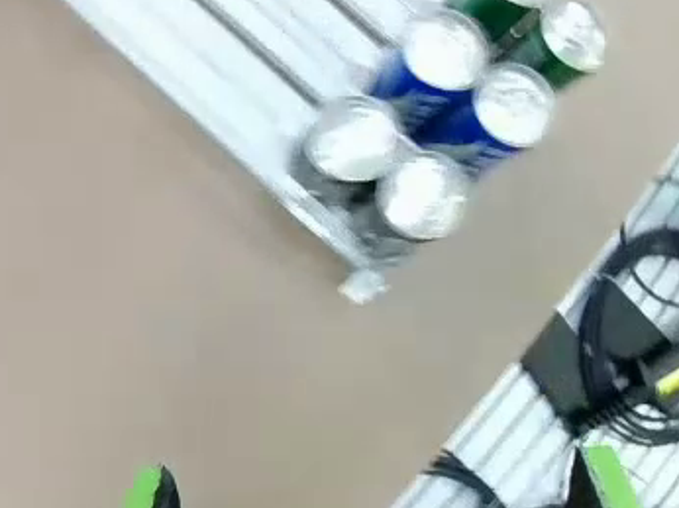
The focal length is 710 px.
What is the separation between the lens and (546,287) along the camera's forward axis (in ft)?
1.801

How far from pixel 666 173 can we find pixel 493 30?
41.1cm

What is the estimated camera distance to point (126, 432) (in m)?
0.480

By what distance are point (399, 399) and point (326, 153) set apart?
21.0cm

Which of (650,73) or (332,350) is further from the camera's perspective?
(650,73)

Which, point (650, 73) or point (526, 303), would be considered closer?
point (526, 303)

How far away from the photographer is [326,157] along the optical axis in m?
0.396

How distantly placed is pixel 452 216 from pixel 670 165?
47.5 centimetres

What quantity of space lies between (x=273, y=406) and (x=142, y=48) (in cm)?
28.2

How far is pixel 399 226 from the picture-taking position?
1.315 feet

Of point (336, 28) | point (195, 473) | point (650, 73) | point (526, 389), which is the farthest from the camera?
point (526, 389)

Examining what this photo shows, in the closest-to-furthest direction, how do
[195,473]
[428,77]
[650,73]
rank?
[428,77] → [195,473] → [650,73]

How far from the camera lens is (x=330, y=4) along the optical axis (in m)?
0.535

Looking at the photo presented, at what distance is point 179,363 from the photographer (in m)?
0.491

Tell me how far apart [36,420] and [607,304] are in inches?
21.74

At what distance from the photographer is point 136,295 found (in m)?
0.491

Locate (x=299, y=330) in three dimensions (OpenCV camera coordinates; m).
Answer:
(-0.029, 0.055, 0.510)

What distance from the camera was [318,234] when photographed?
20.29 inches

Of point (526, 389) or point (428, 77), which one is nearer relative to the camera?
point (428, 77)

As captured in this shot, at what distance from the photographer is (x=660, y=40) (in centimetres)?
60.0

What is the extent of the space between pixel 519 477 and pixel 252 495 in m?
0.313

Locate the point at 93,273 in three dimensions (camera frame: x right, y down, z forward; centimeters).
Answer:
(-17.5, 1.3, 48.6)

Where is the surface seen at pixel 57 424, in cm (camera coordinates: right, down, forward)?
(-20.1, 12.1, 47.1)
